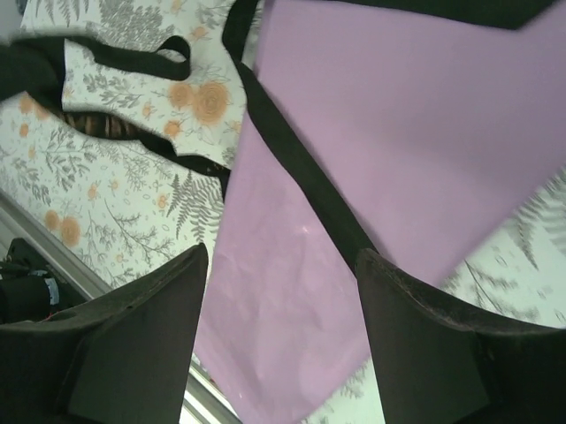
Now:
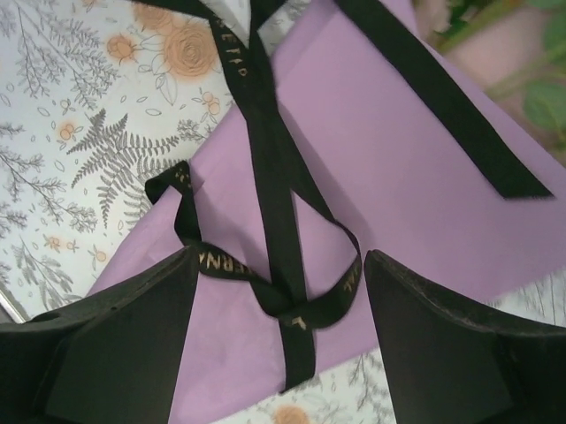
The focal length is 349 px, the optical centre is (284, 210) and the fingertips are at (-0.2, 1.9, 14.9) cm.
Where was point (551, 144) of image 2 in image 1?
out of view
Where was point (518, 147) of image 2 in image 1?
out of view
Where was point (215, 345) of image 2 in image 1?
[305, 312]
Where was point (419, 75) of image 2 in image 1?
out of view
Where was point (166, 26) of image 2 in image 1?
[190, 97]
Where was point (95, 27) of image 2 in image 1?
[155, 126]
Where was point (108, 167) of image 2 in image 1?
[192, 212]
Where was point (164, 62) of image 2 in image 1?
[198, 120]
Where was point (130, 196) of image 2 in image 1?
[212, 225]
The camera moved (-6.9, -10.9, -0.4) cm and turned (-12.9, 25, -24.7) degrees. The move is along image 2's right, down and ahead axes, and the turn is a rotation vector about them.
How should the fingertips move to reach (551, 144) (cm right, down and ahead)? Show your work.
Same point in image 1: out of view, so can't triangulate
Estimated depth ≈ 25.7 cm
Right of the camera ≈ 19.9 cm
Down from the camera ≈ -5.0 cm
Offset = (right, down, depth) - fingertips = (19.9, -5.0, 25.7) - (-0.2, 1.9, 14.9) = (20.1, -6.9, 10.8) cm
Between the fingers? no
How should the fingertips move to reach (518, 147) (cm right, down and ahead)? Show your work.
Same point in image 1: out of view, so can't triangulate
Estimated depth ≈ 25.0 cm
Right of the camera ≈ 17.0 cm
Down from the camera ≈ -4.6 cm
Offset = (right, down, depth) - fingertips = (17.0, -4.6, 25.0) - (-0.2, 1.9, 14.9) = (17.2, -6.5, 10.1) cm
Between the fingers? no
